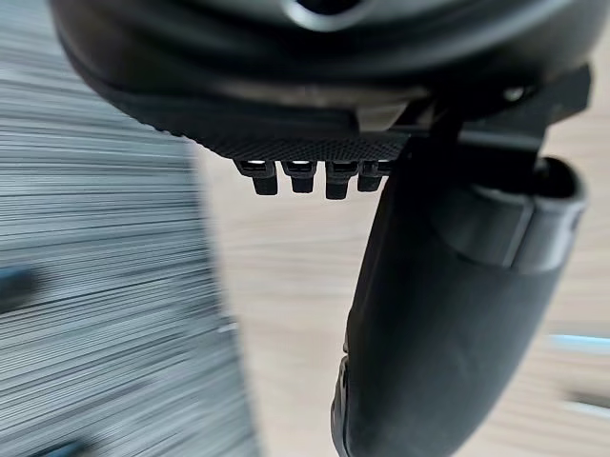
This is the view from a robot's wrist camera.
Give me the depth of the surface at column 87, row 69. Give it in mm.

Roughly 51 millimeters.

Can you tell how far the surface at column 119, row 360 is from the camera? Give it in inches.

21.2 inches.

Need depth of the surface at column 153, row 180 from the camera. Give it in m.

About 0.607 meters from the camera.

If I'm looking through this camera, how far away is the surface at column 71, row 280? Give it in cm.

Roughly 49.8 centimeters.

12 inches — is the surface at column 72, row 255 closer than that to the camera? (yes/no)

No

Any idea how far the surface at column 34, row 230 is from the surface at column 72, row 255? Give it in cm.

approx 6.6 centimeters

